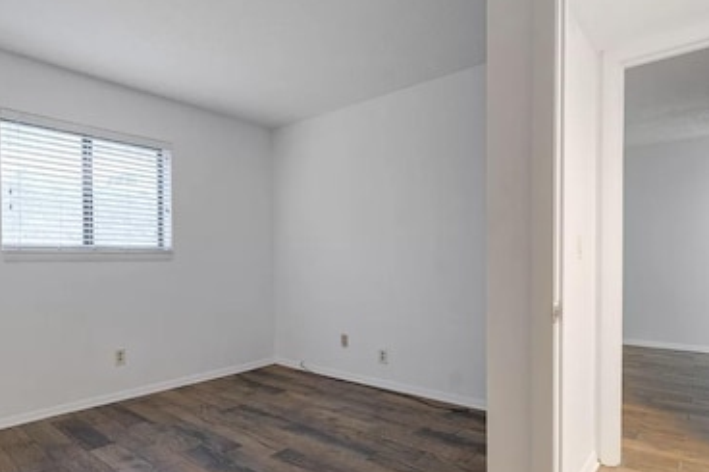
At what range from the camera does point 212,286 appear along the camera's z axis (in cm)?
395

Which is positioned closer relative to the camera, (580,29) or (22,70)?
(580,29)

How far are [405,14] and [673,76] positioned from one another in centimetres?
218

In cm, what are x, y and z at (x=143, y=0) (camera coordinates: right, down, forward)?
(-111, -120, 226)

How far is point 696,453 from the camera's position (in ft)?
8.51

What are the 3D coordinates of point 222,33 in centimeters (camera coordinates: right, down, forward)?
(-81, -119, 264)

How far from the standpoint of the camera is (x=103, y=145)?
128 inches

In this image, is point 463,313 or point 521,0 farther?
point 463,313

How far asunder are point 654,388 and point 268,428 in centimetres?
320

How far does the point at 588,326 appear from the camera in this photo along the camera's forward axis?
226 centimetres

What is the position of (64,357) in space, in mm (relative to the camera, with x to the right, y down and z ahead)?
(-2068, 864, 2895)

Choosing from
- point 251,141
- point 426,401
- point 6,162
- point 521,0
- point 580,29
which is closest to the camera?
point 521,0

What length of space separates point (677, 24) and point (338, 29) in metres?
1.65

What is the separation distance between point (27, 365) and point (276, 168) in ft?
9.08

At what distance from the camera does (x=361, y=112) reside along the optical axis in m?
3.99

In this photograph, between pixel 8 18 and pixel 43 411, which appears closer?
pixel 8 18

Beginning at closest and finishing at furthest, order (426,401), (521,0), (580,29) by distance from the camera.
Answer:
(521,0)
(580,29)
(426,401)

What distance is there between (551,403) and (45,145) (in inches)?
132

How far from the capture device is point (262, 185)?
4.48 metres

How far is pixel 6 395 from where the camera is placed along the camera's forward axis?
8.51ft

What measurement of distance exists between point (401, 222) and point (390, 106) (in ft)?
3.16

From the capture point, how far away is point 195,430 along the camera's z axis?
267 cm

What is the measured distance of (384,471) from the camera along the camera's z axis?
7.34 feet
